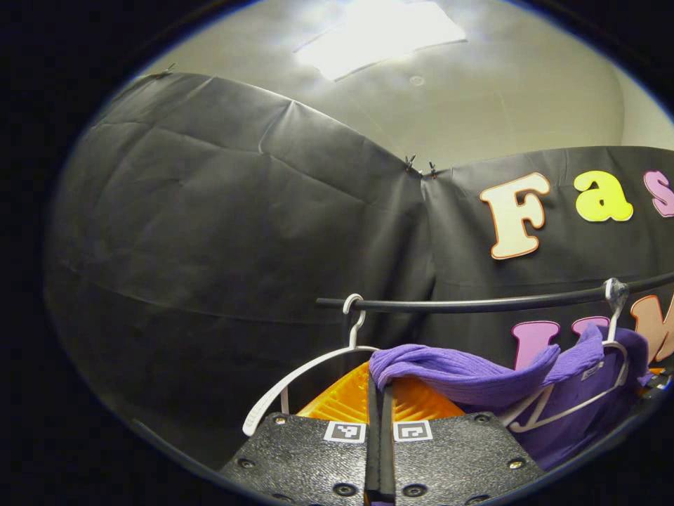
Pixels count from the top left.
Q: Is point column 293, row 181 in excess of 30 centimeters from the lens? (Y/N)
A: Y.
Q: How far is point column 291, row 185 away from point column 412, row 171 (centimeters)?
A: They're about 68.3 centimeters apart.
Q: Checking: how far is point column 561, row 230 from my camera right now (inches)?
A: It's 16.1 inches away.
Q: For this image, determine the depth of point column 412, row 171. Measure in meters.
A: It's roughly 0.931 meters from the lens.
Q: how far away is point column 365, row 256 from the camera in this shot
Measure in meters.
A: 0.575 meters.
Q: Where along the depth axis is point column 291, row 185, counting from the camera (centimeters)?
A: About 48.0 centimeters.
